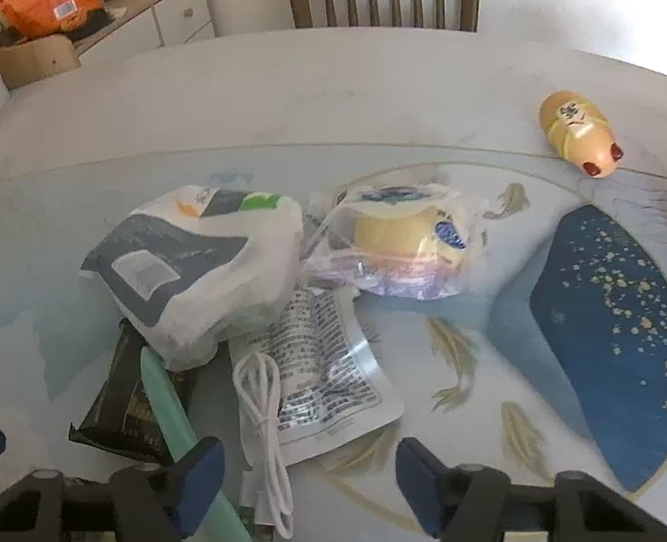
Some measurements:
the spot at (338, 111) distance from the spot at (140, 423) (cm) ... 30.4
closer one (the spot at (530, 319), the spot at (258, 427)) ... spot at (258, 427)
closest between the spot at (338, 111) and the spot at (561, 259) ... spot at (561, 259)
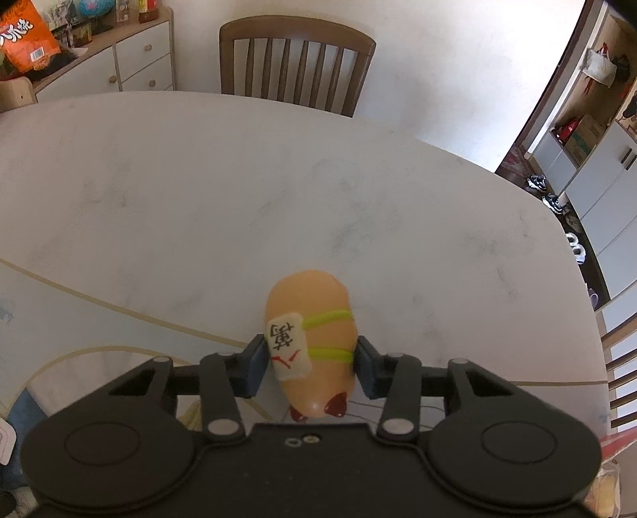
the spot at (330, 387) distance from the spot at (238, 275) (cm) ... 11.2
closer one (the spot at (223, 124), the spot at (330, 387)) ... spot at (330, 387)
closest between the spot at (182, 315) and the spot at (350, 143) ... spot at (182, 315)
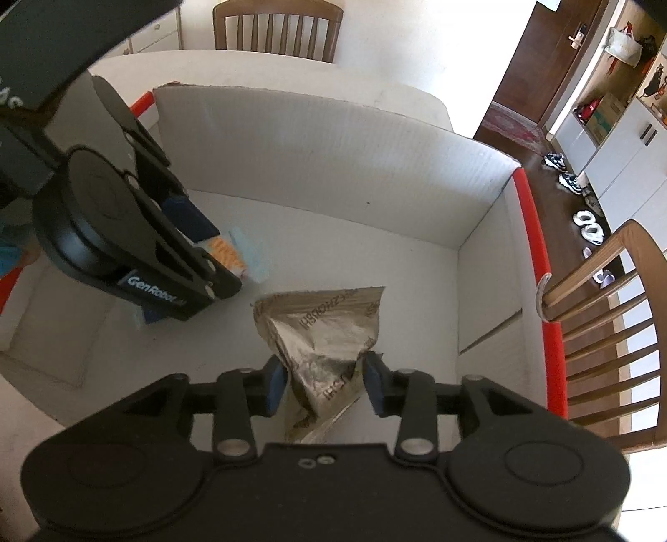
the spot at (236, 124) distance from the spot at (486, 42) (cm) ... 108.6
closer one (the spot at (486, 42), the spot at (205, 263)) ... spot at (205, 263)
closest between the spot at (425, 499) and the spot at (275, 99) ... spot at (425, 499)
